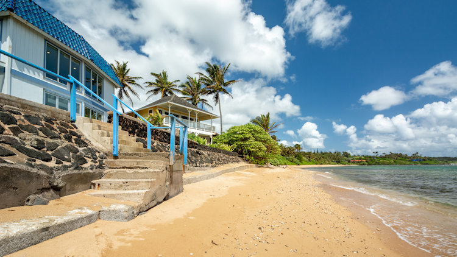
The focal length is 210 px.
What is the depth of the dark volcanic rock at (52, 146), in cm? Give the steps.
Edge pixels: (45, 145), (59, 145)
Real size ~ 25.4 cm
Size in pixels = 59 - 45 = 14 px
Distance = focal length * real size / size in pixels = 210 * 25.4 / 14 = 381.0 cm
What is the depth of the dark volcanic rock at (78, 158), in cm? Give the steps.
Edge pixels: (71, 156), (87, 162)
Real size ~ 33.8 cm
Size in pixels = sqrt((87 - 71)**2 + (162 - 156)**2) = 17 px
Distance = focal length * real size / size in pixels = 210 * 33.8 / 17 = 417.5 cm
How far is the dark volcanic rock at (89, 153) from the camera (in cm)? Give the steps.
Edge pixels: (79, 151), (97, 157)
Real size ~ 42.2 cm
Size in pixels = sqrt((97 - 79)**2 + (157 - 151)**2) = 19 px
Distance = focal length * real size / size in pixels = 210 * 42.2 / 19 = 466.4 cm
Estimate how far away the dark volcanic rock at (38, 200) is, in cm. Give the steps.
Edge pixels: (24, 202), (49, 201)
Real size ~ 34.0 cm
Size in pixels = sqrt((49 - 24)**2 + (202 - 201)**2) = 25 px
Distance = focal length * real size / size in pixels = 210 * 34.0 / 25 = 285.6 cm
